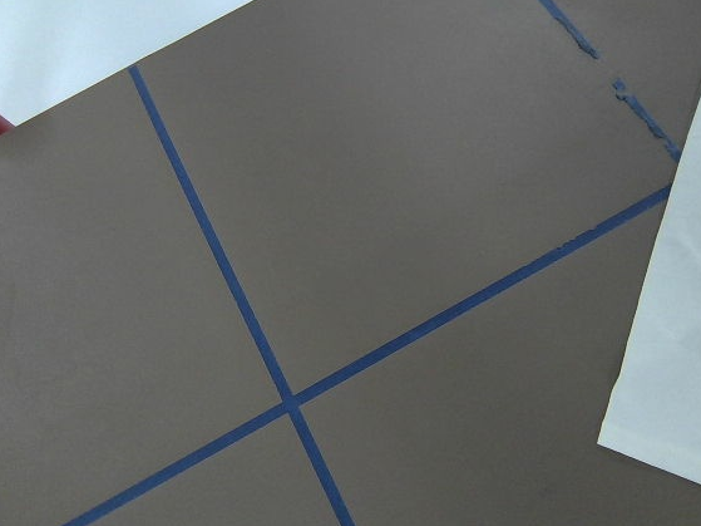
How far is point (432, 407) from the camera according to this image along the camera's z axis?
0.480 m

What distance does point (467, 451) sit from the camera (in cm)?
46.6

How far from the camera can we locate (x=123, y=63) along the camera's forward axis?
0.698 m

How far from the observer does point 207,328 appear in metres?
0.527

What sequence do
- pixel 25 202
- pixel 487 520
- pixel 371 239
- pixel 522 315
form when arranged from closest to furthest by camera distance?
pixel 487 520 < pixel 522 315 < pixel 371 239 < pixel 25 202

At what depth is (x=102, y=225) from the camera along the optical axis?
573 millimetres

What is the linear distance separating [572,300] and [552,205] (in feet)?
0.286

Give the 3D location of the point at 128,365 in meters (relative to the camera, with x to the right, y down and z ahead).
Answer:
(-0.198, 0.092, 0.526)

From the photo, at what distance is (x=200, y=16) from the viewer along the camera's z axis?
702mm

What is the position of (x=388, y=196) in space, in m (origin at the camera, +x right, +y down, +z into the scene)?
(0.035, -0.062, 0.540)

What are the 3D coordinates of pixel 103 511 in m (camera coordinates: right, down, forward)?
(-0.206, 0.207, 0.491)

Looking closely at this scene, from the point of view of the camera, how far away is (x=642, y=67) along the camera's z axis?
542 mm

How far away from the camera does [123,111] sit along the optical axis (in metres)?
0.610

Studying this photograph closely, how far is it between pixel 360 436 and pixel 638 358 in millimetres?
233

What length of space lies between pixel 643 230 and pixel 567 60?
0.181 metres

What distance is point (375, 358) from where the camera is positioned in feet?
1.634

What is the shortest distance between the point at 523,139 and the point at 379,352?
0.777ft

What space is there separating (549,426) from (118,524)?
0.360 metres

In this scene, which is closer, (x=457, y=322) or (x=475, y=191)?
(x=457, y=322)

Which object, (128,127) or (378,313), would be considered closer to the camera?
(378,313)

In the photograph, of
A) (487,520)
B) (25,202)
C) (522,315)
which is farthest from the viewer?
(25,202)

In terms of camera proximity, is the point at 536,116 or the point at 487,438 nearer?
the point at 487,438

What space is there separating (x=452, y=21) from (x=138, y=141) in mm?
342
